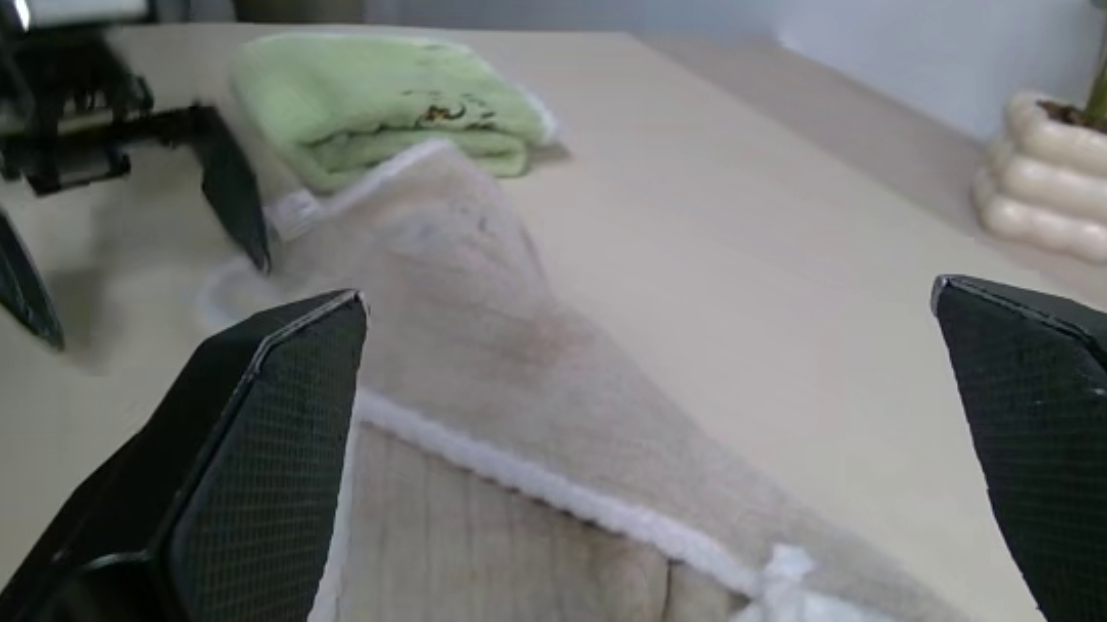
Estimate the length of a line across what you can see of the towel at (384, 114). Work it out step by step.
Real size ≈ 16.4 cm
Edges: (250, 114), (551, 114)
Apparent size = 551 - 250 = 301 px
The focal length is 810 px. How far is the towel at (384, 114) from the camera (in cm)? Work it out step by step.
Distance = focal length × real size / apparent size = 810 × 16.4 / 301 = 44.1 cm
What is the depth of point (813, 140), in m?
0.616
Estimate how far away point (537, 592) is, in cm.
22.2
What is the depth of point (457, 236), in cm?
38.4
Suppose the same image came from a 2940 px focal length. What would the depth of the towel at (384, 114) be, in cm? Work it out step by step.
Distance = focal length × real size / apparent size = 2940 × 16.4 / 301 = 160.2 cm
